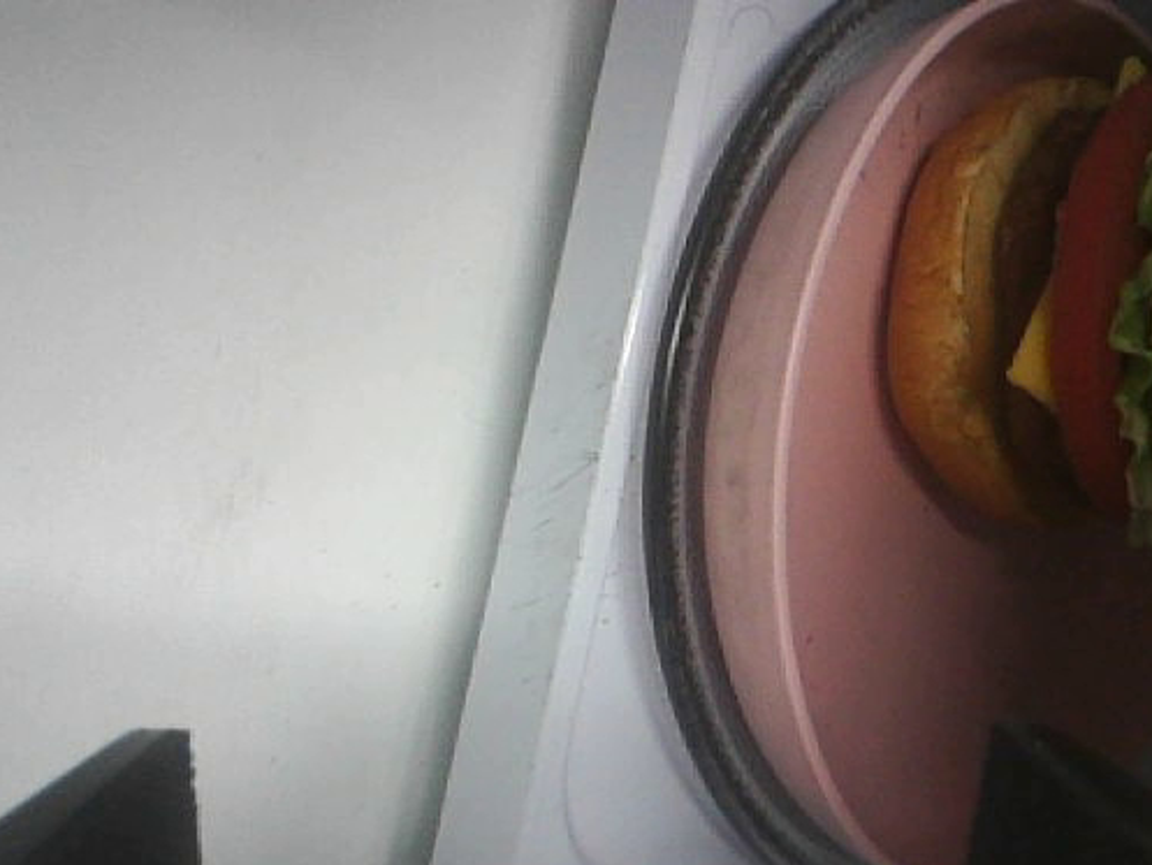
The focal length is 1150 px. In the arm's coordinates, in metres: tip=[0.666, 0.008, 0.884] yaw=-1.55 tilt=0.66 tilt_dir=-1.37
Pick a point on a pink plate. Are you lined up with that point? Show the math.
Pink plate: at (888, 624)
Going straight down, the gripper lands at: (142, 529)
Error right in the image ≈ 0.155 m
Error up in the image ≈ -0.036 m
Image right, in the arm's axes = (cos(yaw), sin(yaw)) = (cos(-1.55), sin(-1.55)) = (0.021, -1.000)
Image up, in the arm's axes = (-sin(yaw), cos(yaw)) = (1.000, 0.021)
Move = error right · image right + error up · image up = 0.155 · (0.021, -1.000) + (-0.036) · (1.000, 0.021) = (-0.033, -0.156) m
Target = tip + move = (0.666, 0.008) + (-0.033, -0.156) = (0.633, -0.148) m
Distance to move = √((-0.033)² + (-0.156)²) = 0.159 m
Lined up (within 0.02 m)? 0.159 ≥ 0.02, so no
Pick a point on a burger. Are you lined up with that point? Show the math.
Burger: at (1109, 318)
Going straight down, the gripper lands at: (142, 529)
Error right in the image ≈ 0.146 m
Error up in the image ≈ 0.041 m
Image right, in the arm's axes = (cos(yaw), sin(yaw)) = (cos(-1.55), sin(-1.55)) = (0.021, -1.000)
Image up, in the arm's axes = (-sin(yaw), cos(yaw)) = (1.000, 0.021)
Move = error right · image right + error up · image up = 0.146 · (0.021, -1.000) + 0.041 · (1.000, 0.021) = (0.044, -0.145) m
Target = tip + move = (0.666, 0.008) + (0.044, -0.145) = (0.710, -0.137) m
Distance to move = √(0.044² + (-0.145)²) = 0.152 m
Lined up (within 0.02 m)? 0.152 ≥ 0.02, so no
